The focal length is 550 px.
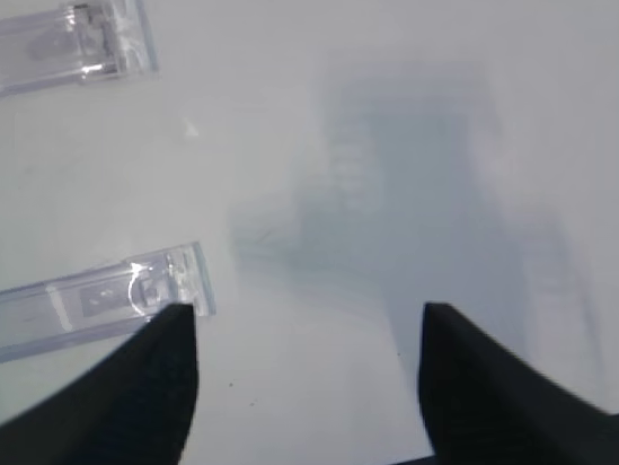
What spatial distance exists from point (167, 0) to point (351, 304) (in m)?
0.174

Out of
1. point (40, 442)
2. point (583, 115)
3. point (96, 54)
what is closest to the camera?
point (40, 442)

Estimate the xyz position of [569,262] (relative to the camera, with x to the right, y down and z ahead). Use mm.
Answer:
(137, 16, 291)

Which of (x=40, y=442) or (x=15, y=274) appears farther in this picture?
(x=15, y=274)

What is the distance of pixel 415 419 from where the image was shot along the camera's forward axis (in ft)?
0.953

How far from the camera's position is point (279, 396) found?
28.4 cm

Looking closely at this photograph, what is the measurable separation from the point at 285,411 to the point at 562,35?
0.781ft

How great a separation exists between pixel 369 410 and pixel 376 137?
0.141 m

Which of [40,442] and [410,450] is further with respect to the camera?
[410,450]

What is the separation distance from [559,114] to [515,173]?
0.037 metres

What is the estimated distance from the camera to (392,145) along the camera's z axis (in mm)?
279

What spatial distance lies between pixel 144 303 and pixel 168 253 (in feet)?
0.090

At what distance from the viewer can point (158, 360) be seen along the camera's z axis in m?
0.095

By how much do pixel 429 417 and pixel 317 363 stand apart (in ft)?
0.571

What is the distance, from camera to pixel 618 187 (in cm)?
29.0

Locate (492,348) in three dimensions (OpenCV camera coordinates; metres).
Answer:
(0.032, 0.020, 0.097)

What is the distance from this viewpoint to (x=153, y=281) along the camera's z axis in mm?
275

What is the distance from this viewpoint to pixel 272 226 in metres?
0.278

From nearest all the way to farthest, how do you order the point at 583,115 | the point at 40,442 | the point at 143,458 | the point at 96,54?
the point at 40,442, the point at 143,458, the point at 96,54, the point at 583,115

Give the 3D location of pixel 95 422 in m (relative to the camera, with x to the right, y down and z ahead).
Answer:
(-0.028, 0.025, 0.073)

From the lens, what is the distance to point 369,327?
0.285 metres

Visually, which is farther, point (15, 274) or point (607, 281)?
point (607, 281)

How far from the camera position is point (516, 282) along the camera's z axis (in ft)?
0.950
